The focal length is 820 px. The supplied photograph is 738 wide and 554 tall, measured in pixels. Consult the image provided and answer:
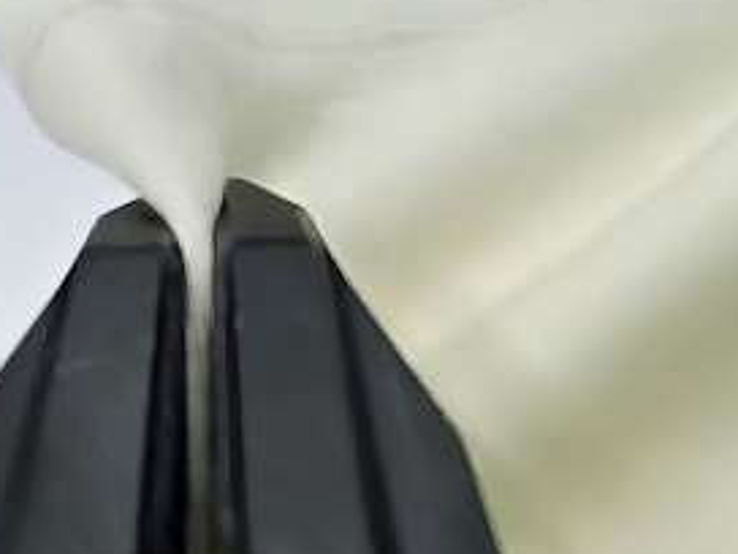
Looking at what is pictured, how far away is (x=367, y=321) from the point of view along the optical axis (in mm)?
71

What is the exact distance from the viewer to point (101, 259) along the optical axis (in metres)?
0.073

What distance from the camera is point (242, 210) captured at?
3.13 inches

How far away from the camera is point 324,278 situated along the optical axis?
0.238 ft

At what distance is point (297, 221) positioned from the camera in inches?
3.11

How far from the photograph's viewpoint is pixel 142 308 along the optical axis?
0.226 feet

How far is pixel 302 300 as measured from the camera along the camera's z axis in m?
0.070
